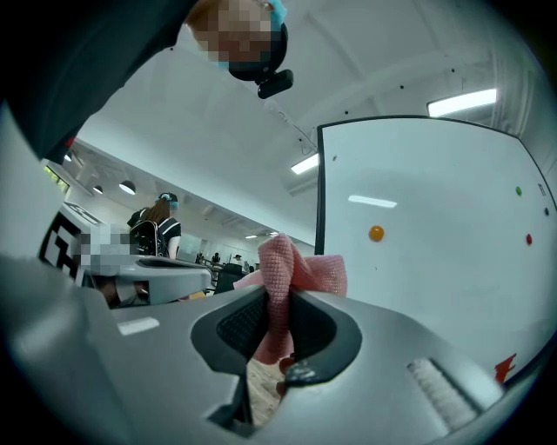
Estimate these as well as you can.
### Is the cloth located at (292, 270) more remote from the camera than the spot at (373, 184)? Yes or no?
no

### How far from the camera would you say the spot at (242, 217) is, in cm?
277.0 centimetres

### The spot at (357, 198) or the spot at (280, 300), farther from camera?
the spot at (357, 198)

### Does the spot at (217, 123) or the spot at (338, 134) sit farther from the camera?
the spot at (217, 123)

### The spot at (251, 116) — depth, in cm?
206.7 centimetres

